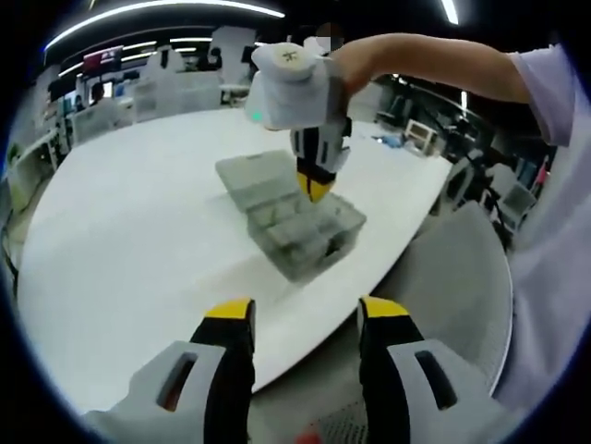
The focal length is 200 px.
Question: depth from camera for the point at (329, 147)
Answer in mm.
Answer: 196

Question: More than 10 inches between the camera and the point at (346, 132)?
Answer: no

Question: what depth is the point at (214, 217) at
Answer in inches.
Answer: 12.4

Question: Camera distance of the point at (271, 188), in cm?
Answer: 34.0

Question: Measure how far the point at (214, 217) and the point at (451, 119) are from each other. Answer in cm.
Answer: 592.8

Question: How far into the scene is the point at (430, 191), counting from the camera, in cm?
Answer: 62.7

